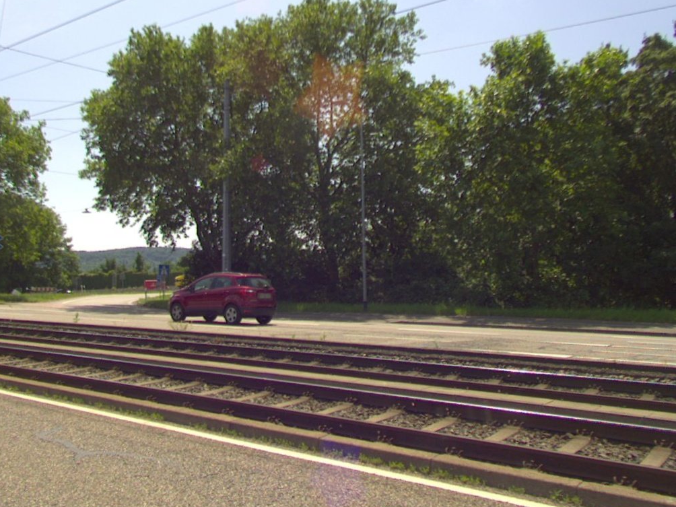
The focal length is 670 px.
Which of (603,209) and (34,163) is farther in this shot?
(34,163)

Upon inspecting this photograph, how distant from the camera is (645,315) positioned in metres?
23.3

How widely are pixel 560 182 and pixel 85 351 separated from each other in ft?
75.3

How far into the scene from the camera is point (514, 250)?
2718 cm

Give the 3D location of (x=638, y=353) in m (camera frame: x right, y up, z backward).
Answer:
(5.90, -1.94, -14.16)

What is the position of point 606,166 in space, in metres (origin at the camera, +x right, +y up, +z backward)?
(9.45, 3.01, -25.36)

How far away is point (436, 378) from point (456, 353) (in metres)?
2.63

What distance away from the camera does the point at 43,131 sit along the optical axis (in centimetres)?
5484

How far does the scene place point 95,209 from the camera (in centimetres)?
4502

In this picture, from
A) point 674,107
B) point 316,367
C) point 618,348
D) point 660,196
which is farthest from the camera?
point 660,196

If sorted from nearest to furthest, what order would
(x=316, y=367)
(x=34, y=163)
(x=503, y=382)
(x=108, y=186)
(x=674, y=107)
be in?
(x=503, y=382) < (x=316, y=367) < (x=674, y=107) < (x=108, y=186) < (x=34, y=163)

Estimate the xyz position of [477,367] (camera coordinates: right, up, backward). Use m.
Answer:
(2.26, -1.82, -11.41)

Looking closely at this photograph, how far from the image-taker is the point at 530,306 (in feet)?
90.9

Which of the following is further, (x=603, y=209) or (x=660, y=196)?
(x=660, y=196)

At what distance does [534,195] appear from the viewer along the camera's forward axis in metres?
25.5

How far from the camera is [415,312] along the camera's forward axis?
27.6 m

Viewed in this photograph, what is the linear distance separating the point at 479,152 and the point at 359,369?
16.9 m

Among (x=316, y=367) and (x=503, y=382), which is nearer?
(x=503, y=382)

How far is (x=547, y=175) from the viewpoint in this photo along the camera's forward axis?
26975mm

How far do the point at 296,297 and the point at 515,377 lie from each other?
11078 mm

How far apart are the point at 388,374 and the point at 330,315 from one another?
59.8 ft

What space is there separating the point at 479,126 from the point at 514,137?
6.68 ft

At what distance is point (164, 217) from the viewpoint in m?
43.6
